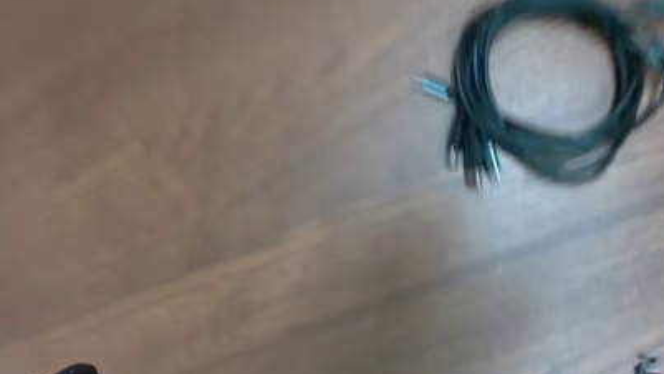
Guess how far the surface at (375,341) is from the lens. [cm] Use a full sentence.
Measured from the camera, the surface at (375,341) is 41.6 cm away.
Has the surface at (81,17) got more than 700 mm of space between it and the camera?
no
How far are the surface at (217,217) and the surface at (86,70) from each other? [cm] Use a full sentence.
Taking depth into account, the surface at (217,217) and the surface at (86,70) are 17.7 cm apart.
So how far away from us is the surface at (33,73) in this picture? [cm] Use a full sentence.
The distance from the camera to the surface at (33,73) is 49.9 cm.
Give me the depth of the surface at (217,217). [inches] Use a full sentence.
Along the camera's viewing axis, the surface at (217,217) is 17.8 in out.
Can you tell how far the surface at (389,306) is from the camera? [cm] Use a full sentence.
Along the camera's viewing axis, the surface at (389,306) is 41.5 cm out.
